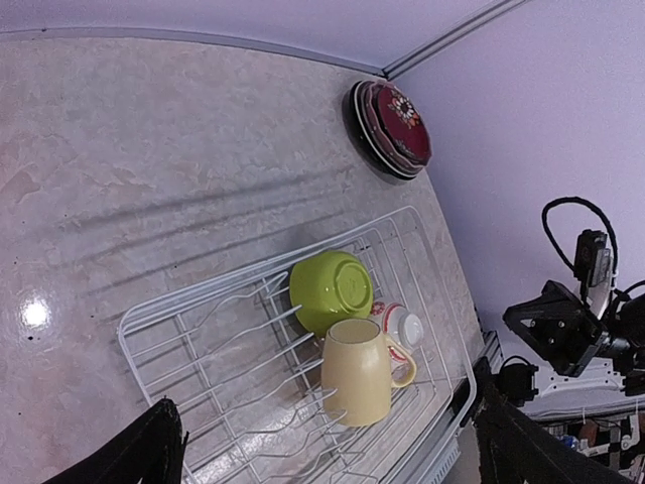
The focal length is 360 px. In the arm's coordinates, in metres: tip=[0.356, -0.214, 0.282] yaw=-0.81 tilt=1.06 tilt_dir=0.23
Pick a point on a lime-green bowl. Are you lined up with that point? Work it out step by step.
Lime-green bowl: at (330, 282)
Spot straight below the gripper: (132, 385)
Gap right in the picture ≈ 0.182 m
Gap up in the picture ≈ 0.120 m
Picture right, in the arm's axes = (cos(yaw), sin(yaw)) = (cos(-0.81), sin(-0.81)) = (0.689, -0.724)
Picture up, in the arm's axes = (-sin(yaw), cos(yaw)) = (0.724, 0.689)
Move = gap right × picture right + gap up × picture up = 0.182 × (0.689, -0.724) + 0.120 × (0.724, 0.689) = (0.212, -0.049) m
Target = tip + move = (0.356, -0.214) + (0.212, -0.049) = (0.568, -0.263) m
Distance to move = √(0.212² + (-0.049)²) = 0.218 m
Lined up (within 0.02 m)? 0.218 ≥ 0.02, so no
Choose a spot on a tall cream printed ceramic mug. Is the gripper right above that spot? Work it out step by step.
Tall cream printed ceramic mug: at (359, 382)
Spot straight below the gripper: (132, 385)
Gap right in the picture ≈ 0.199 m
Gap up in the picture ≈ 0.012 m
Picture right, in the arm's axes = (cos(yaw), sin(yaw)) = (cos(-0.81), sin(-0.81)) = (0.689, -0.724)
Picture up, in the arm's axes = (-sin(yaw), cos(yaw)) = (0.724, 0.689)
Move = gap right × picture right + gap up × picture up = 0.199 × (0.689, -0.724) + 0.012 × (0.724, 0.689) = (0.146, -0.136) m
Target = tip + move = (0.356, -0.214) + (0.146, -0.136) = (0.502, -0.350) m
Distance to move = √(0.146² + (-0.136)²) = 0.200 m
Lined up (within 0.02 m)? 0.200 ≥ 0.02, so no
